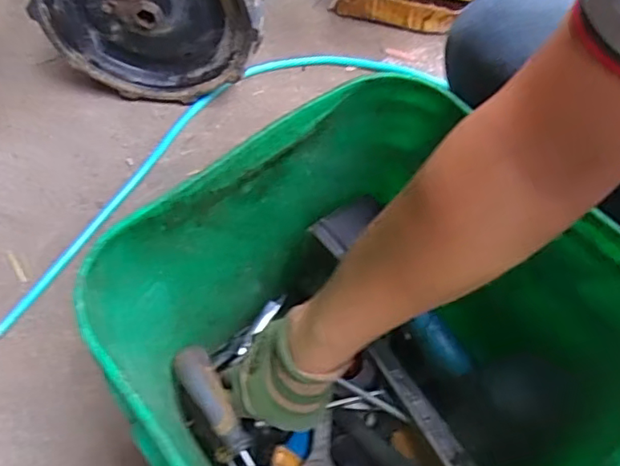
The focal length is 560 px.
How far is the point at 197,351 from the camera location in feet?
1.74

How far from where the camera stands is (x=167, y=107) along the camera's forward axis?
82.6cm

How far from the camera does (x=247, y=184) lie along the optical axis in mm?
411

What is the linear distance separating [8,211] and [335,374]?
0.54 meters

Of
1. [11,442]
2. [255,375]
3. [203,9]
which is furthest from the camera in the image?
[203,9]

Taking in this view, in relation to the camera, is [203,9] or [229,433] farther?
[203,9]

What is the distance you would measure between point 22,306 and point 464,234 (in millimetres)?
558

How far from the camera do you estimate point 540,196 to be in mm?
312

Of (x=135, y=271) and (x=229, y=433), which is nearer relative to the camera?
(x=135, y=271)

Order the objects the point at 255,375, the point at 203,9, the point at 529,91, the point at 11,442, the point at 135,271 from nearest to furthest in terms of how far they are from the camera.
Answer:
1. the point at 529,91
2. the point at 135,271
3. the point at 255,375
4. the point at 11,442
5. the point at 203,9

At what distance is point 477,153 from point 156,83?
2.040ft

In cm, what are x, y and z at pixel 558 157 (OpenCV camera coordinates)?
(12.9, -4.0, 29.5)

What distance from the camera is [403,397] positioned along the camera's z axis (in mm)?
523

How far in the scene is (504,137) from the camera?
30.0 cm

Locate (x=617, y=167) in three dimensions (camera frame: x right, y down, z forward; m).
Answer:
(0.157, -0.034, 0.292)

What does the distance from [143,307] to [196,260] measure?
5.4 cm

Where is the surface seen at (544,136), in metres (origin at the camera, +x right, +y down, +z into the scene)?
(0.120, -0.050, 0.291)

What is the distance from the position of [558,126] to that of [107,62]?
0.68 meters

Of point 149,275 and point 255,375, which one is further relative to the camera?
point 255,375

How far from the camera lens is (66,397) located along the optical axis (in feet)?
2.06

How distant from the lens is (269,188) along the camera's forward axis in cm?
44.3

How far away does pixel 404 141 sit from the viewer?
47.6 centimetres

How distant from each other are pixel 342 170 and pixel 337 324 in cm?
15.1
